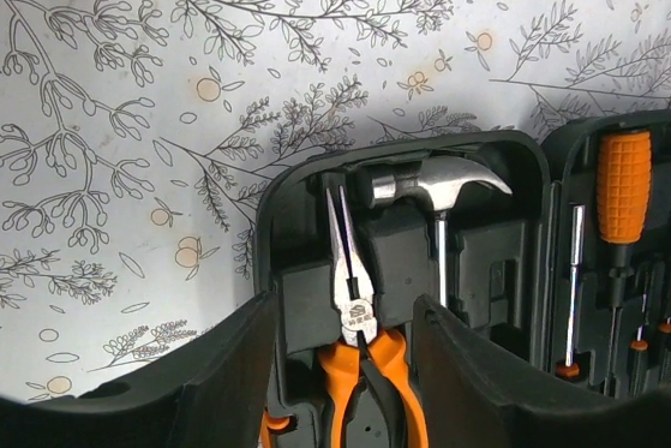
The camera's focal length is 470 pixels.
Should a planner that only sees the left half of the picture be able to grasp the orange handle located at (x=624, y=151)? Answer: no
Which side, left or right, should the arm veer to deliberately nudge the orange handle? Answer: right
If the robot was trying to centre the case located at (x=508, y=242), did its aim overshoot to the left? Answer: yes
